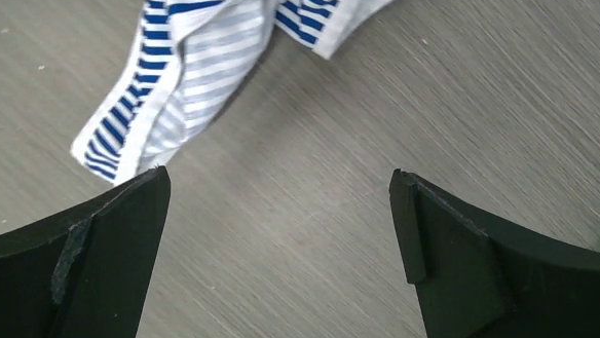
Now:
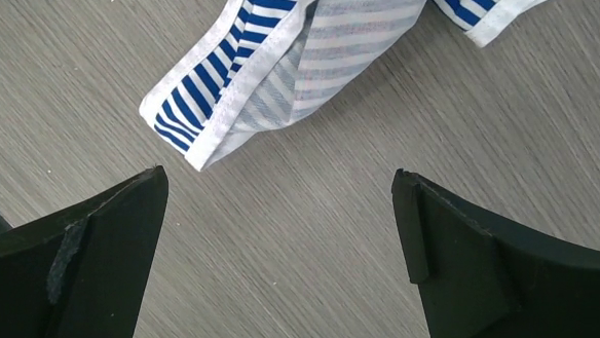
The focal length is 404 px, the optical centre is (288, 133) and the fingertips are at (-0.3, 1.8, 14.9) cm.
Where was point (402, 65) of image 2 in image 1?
[275, 83]
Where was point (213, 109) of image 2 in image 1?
[125, 139]
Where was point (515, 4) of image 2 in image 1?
[338, 24]
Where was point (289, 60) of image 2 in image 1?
[179, 91]
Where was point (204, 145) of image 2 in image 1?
[126, 171]
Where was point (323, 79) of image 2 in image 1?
[202, 101]
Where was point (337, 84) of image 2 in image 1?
[213, 103]
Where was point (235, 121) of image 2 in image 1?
[146, 146]
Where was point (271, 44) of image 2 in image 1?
[164, 82]
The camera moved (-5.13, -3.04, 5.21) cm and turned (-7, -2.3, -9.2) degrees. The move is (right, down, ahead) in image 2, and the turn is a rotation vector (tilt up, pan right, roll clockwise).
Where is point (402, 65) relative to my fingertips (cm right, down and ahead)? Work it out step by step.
Match in image 1: (275, 83)
Lens distortion: small
Without the rotation = (275, 83) rotated by (7, 2.3, 9.2) degrees = (303, 32)
Disparity in x = 303 - 402 = -99 px
Pixels from centre = 303 - 288 = 15 px
Depth = (focal length * move right - pixels from centre * move ahead) / disparity = (404 * (-5.13) - 15 * 5.21) / (-99) = (-2072.52 - 78.15) / (-99) = -2150.67 / (-99) = 21.7 cm
Right of the camera = (x - centre x) * depth / focal length = (402 - 288) * 21.7 / 404 = 6.1 cm
Down from the camera = (y - centre y) * depth / focal length = (65 - 133) * 21.7 / 404 = -3.7 cm
From the fingertips = (right, down, depth) - fingertips = (6.1, -3.7, 21.7) - (-0.3, 1.8, 14.9) = (6.4, -5.5, 6.8) cm
Between the fingers? no
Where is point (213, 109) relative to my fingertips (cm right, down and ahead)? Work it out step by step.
Match in image 1: (125, 139)
Lens distortion: small
Without the rotation = (125, 139) rotated by (7, 2.3, 9.2) degrees = (147, 65)
Disparity in x = 147 - 213 = -66 px
Pixels from centre = 147 - 288 = -141 px
Depth = (focal length * move right - pixels from centre * move ahead) / disparity = (404 * (-5.13) - (-141) * 5.21) / (-66) = (-2072.52 - (-734.61)) / (-66) = -1337.91 / (-66) = 20.3 cm
Right of the camera = (x - centre x) * depth / focal length = (213 - 288) * 20.3 / 404 = -3.8 cm
Down from the camera = (y - centre y) * depth / focal length = (109 - 133) * 20.3 / 404 = -1.2 cm
From the fingertips = (right, down, depth) - fingertips = (-3.8, -1.2, 20.3) - (-0.3, 1.8, 14.9) = (-3.5, -3.0, 5.4) cm
Between the fingers? no
